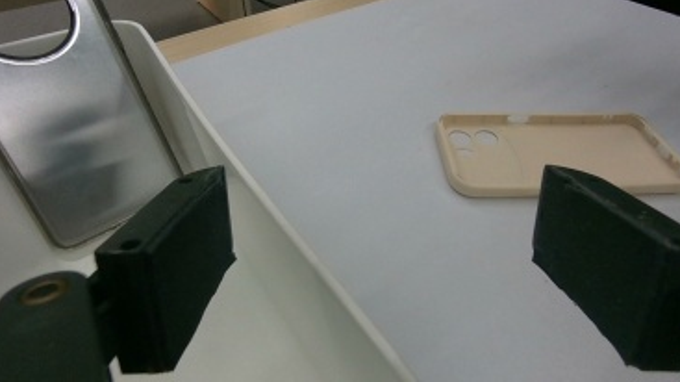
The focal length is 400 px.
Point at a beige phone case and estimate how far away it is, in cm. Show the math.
Location: (497, 147)
Edge pixels: (442, 156), (675, 153)
Apparent span = √((675 − 442)² + (156 − 153)²) = 233 px
Actual span ≈ 17.4 cm
Distance from the camera = focal length × actual span ÷ apparent span = 400 × 17.4 ÷ 233 = 29.9 cm
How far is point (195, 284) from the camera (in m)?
0.079
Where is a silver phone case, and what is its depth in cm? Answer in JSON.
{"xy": [56, 104], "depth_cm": 22.3}
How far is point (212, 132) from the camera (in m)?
0.163
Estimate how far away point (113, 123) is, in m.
0.239
